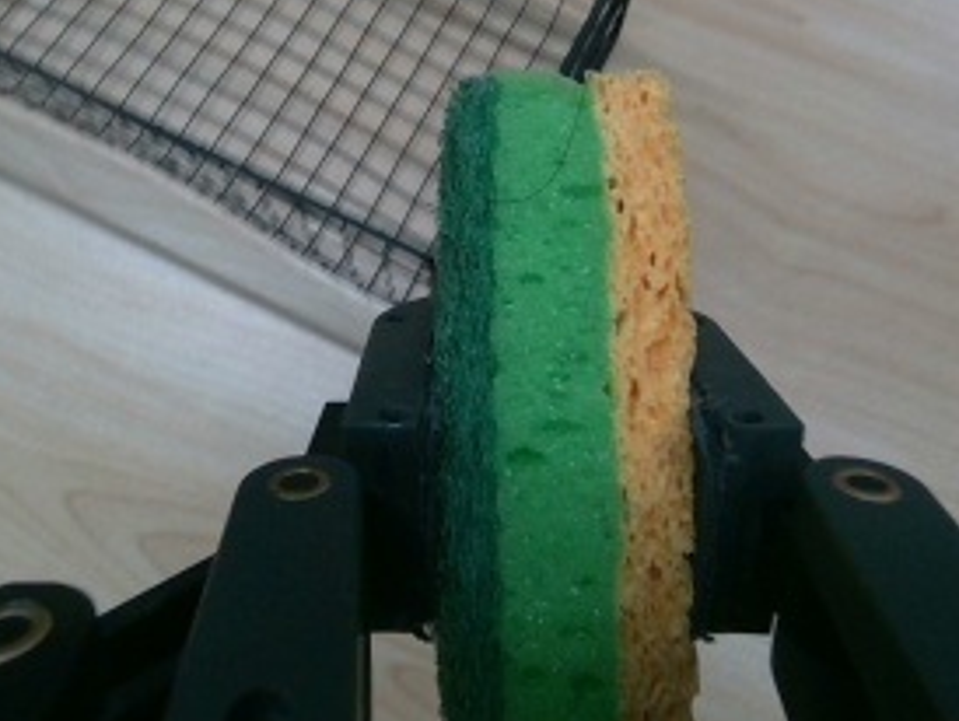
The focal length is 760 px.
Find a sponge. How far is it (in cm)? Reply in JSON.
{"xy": [561, 253], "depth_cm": 7.4}
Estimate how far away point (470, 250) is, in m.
0.076
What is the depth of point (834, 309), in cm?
26.6
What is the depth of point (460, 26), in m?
0.297
